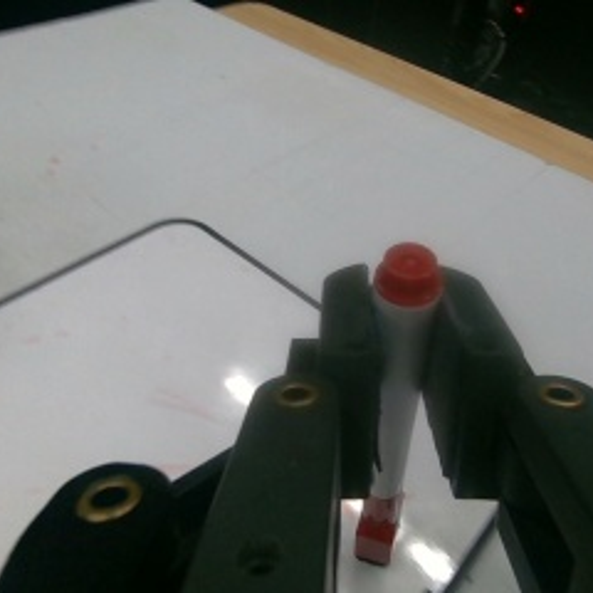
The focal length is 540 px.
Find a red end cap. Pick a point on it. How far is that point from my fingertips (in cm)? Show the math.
Where the fingertips would meet: at (394, 337), depth ~ 11.2 cm
Red end cap: at (406, 273), depth ~ 9.2 cm
Ahead = object depth - fingertip depth = 9.2 - 11.2 = -2.0 cm
Right of the fingertips ~ 0.0 cm
Down from the fingertips ~ -1.3 cm
Total distance = sqrt(ahead**2 + right**2 + down**2) = sqrt((-2.0)**2 + 0.0**2 + (-1.3)**2) = 2.4 cm
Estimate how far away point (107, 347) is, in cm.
21.2
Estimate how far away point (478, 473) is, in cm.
8.1
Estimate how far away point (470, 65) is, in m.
1.653
